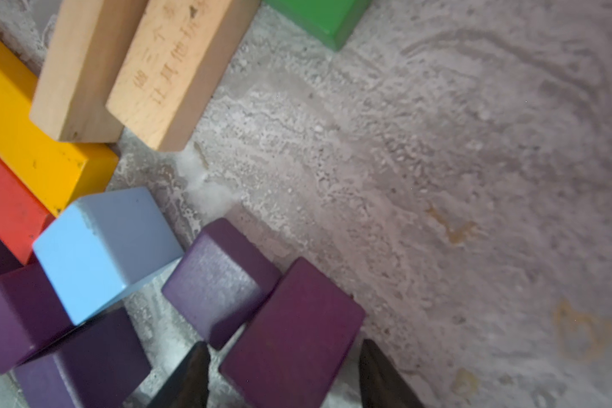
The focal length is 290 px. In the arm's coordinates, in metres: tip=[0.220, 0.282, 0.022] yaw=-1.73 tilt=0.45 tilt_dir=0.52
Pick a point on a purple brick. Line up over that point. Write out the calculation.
Purple brick: pixel (283, 361)
Going straight down, the gripper lands at: (281, 357)
Offset right in the image ≈ 0.004 m
Offset up in the image ≈ 0.006 m
Image right, in the arm's axes = (cos(yaw), sin(yaw)) = (cos(-1.73), sin(-1.73)) = (-0.159, -0.987)
Image up, in the arm's axes = (-sin(yaw), cos(yaw)) = (0.987, -0.159)
Move = offset right × image right + offset up × image up = 0.004 × (-0.159, -0.987) + 0.006 × (0.987, -0.159) = (0.005, -0.005) m
Goal = tip + move = (0.220, 0.282) + (0.005, -0.005) = (0.225, 0.277) m
Distance to move = √(0.005² + (-0.005)²) = 0.007 m
Already lined up (within 0.02 m)? 0.007 < 0.02, so yes
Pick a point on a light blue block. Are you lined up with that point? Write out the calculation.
Light blue block: pixel (108, 244)
Going straight down, the gripper lands at: (281, 357)
Offset right in the image ≈ -0.050 m
Offset up in the image ≈ 0.036 m
Image right, in the arm's axes = (cos(yaw), sin(yaw)) = (cos(-1.73), sin(-1.73)) = (-0.159, -0.987)
Image up, in the arm's axes = (-sin(yaw), cos(yaw)) = (0.987, -0.159)
Move = offset right × image right + offset up × image up = -0.050 × (-0.159, -0.987) + 0.036 × (0.987, -0.159) = (0.043, 0.044) m
Goal = tip + move = (0.220, 0.282) + (0.043, 0.044) = (0.263, 0.326) m
Distance to move = √(0.043² + 0.044²) = 0.062 m
Lined up (within 0.02 m)? 0.062 ≥ 0.02, so no
